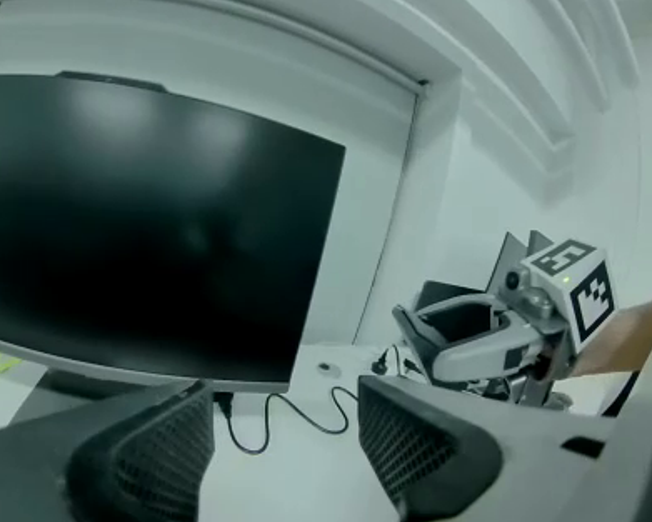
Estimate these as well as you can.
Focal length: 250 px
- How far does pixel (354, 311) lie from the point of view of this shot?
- Estimated at 1061 mm.
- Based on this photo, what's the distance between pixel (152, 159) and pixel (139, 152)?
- 15 mm or so.
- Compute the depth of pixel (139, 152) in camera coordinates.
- Roughly 190 mm from the viewpoint.
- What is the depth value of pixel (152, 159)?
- Its depth is about 197 mm.
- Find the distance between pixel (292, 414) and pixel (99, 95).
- It comes to 541 mm.
